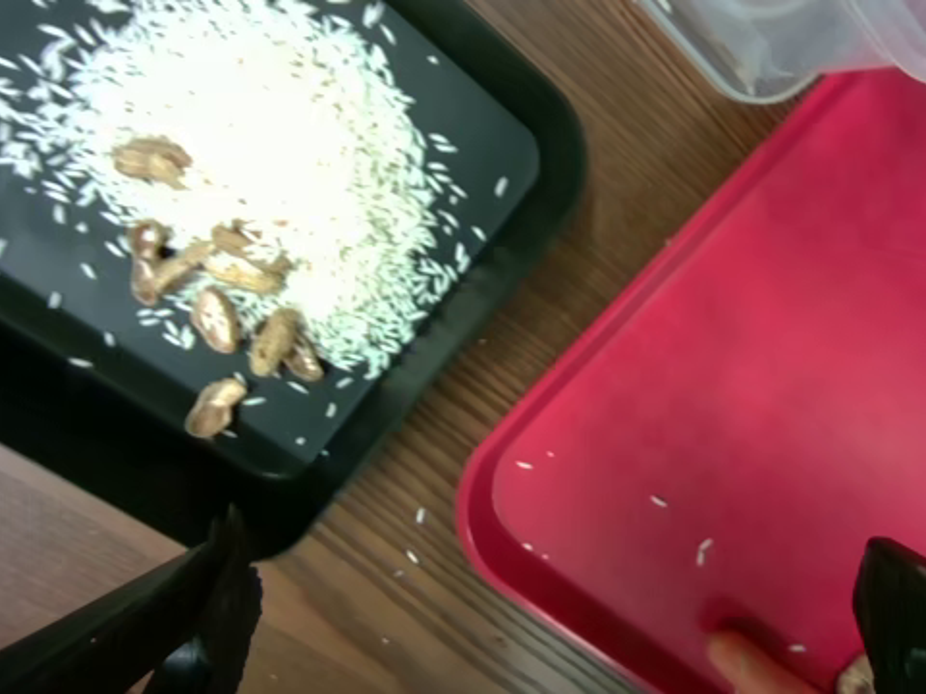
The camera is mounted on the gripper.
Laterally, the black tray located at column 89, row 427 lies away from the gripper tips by 159 mm to the left.
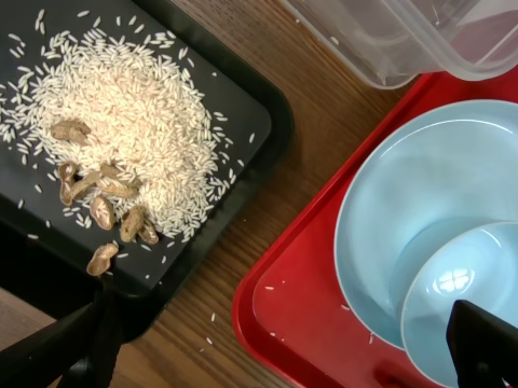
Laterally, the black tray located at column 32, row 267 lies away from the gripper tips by 160 mm to the left.
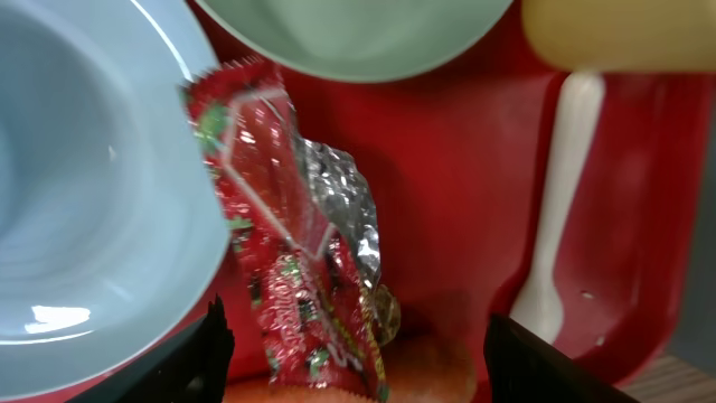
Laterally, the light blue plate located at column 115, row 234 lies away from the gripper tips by 100 mm to the left.
